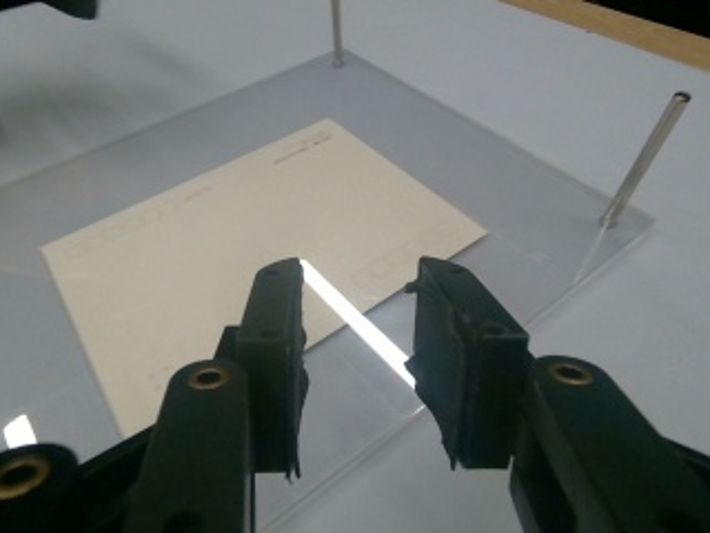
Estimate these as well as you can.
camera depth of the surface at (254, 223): 24.8 centimeters
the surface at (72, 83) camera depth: 34.3 centimeters
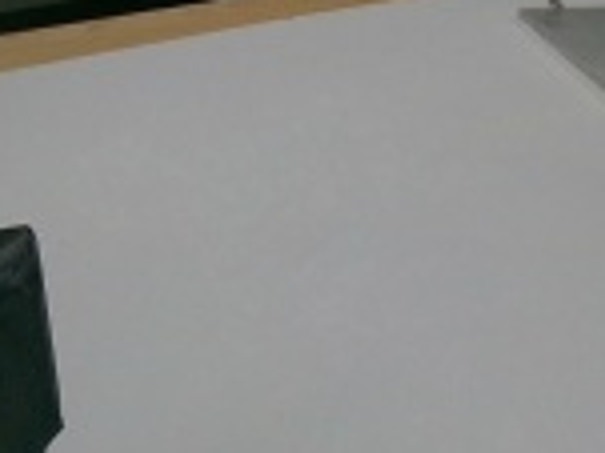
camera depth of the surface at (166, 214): 30.5 centimeters
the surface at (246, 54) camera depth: 43.8 centimeters
